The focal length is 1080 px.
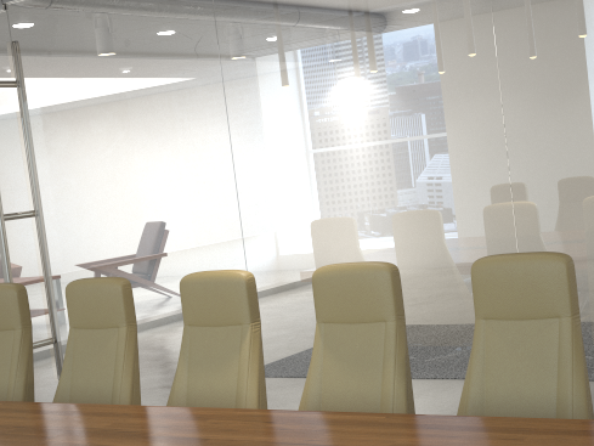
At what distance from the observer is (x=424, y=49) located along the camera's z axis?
6.36m

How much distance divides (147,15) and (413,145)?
2.28 meters

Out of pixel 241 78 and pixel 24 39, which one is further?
pixel 24 39

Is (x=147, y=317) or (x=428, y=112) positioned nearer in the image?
(x=428, y=112)

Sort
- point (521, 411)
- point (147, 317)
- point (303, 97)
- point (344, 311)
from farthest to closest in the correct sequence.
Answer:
point (147, 317) → point (303, 97) → point (344, 311) → point (521, 411)

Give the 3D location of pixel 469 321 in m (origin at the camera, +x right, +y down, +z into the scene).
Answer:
(1.03, 0.59, 6.39)

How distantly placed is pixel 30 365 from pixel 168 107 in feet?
7.52

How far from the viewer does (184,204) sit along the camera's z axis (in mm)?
7583

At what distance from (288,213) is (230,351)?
6.85 ft

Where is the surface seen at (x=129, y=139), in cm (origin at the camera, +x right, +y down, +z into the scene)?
(-120, -60, 781)

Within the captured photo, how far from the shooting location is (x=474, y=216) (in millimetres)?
6293

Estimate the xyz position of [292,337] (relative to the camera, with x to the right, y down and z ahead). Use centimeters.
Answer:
(-3, 76, 717)

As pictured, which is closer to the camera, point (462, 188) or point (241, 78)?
point (462, 188)

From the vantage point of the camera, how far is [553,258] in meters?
4.16

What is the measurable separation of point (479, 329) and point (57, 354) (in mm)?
4937

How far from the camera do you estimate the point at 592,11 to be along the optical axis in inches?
226

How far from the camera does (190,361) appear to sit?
17.2 feet

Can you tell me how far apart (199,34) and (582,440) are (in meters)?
4.71

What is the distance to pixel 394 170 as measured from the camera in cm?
657

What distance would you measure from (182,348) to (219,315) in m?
0.28

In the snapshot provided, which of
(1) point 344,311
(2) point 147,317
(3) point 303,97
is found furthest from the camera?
(2) point 147,317

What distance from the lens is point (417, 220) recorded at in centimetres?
652

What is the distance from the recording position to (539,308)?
13.8 ft
